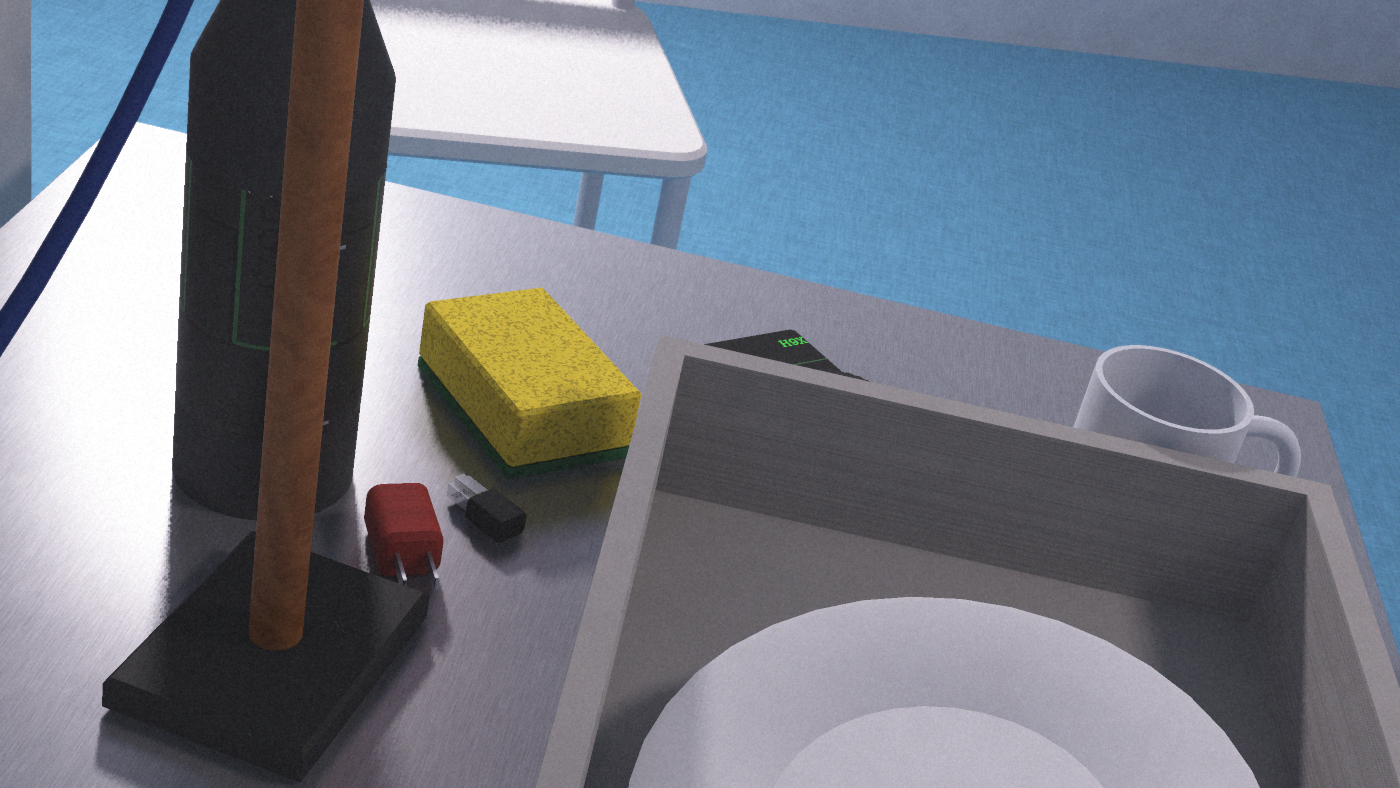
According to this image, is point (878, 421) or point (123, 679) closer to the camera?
point (123, 679)

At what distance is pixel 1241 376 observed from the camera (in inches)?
103.09

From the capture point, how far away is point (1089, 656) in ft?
2.19

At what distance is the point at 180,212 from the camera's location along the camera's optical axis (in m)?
0.95

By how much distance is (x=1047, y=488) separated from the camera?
0.79 metres

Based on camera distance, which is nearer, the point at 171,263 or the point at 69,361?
the point at 69,361

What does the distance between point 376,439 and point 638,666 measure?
18.0 centimetres

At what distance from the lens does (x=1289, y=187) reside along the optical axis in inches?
129.62

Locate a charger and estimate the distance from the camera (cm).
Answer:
(404, 531), 72.0 cm

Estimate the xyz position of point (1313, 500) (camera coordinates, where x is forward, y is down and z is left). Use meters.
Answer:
(0.773, 0.046, -0.263)

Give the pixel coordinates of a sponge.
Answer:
(527, 382)

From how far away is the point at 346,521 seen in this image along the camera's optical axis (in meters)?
0.76

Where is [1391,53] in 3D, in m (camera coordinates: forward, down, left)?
(3.865, -0.731, -1.484)

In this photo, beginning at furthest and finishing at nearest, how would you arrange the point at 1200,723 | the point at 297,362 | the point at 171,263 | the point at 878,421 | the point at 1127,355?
1. the point at 171,263
2. the point at 1127,355
3. the point at 878,421
4. the point at 1200,723
5. the point at 297,362

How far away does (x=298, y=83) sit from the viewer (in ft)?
1.79

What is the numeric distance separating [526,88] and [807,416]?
1.13 meters

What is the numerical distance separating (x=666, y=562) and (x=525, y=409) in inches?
3.61

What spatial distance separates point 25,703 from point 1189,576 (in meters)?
0.49

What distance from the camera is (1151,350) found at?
0.85m
